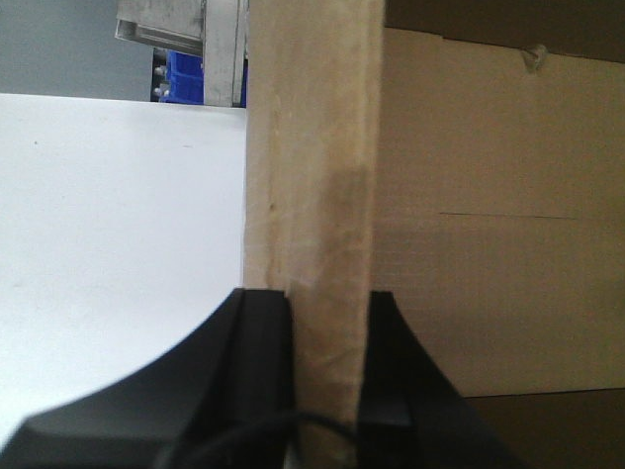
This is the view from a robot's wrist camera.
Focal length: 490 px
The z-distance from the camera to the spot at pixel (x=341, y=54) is 3.1 inches.
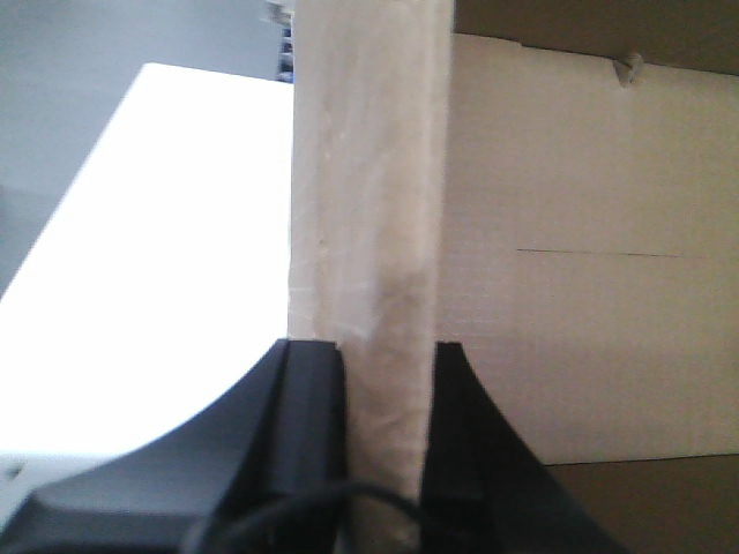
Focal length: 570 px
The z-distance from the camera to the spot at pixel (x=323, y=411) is 3.5 inches.
